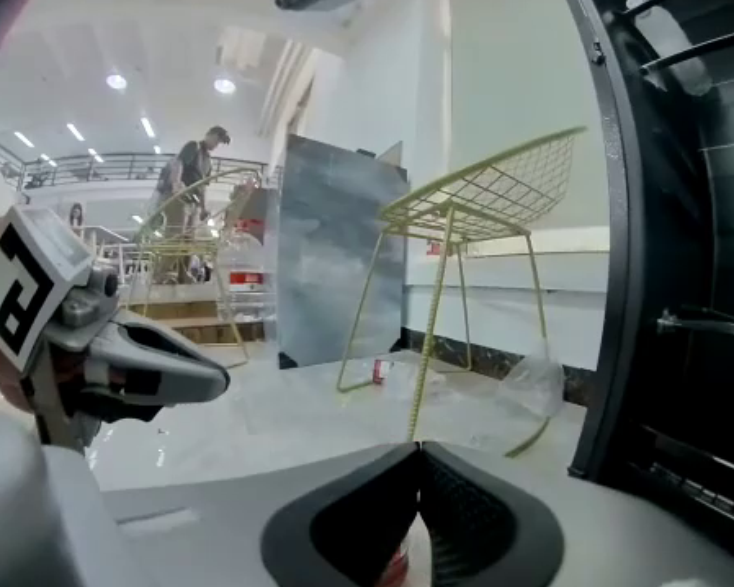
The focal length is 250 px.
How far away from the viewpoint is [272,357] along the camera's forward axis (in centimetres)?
96.5

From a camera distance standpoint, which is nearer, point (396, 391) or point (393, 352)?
point (396, 391)

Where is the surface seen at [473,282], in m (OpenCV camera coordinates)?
(0.335, -0.042, 0.736)

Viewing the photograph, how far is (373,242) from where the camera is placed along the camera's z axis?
96.8 centimetres

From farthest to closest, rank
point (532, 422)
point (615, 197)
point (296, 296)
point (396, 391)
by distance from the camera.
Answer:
point (296, 296)
point (396, 391)
point (532, 422)
point (615, 197)

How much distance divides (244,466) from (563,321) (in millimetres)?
726

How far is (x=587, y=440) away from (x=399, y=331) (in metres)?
0.895

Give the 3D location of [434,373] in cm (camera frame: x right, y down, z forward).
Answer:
(15.9, 19.5, 56.2)

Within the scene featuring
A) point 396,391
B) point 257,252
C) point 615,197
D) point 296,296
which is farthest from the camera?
point 257,252

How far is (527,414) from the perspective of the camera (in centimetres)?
42.4

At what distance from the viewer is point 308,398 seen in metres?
0.592

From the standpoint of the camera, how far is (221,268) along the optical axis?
122.8 centimetres

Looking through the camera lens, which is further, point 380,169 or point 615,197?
point 380,169

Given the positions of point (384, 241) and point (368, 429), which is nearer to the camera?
point (368, 429)

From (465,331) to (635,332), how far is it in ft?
2.180

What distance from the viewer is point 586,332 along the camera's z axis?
0.426 meters

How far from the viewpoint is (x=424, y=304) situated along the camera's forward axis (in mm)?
962

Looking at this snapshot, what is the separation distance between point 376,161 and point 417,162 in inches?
7.39

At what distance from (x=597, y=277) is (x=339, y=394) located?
691 millimetres

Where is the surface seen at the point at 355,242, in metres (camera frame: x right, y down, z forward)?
(-0.045, -0.190, 0.935)

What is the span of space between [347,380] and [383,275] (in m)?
0.452

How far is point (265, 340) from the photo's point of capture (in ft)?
4.148

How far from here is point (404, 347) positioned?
1061mm
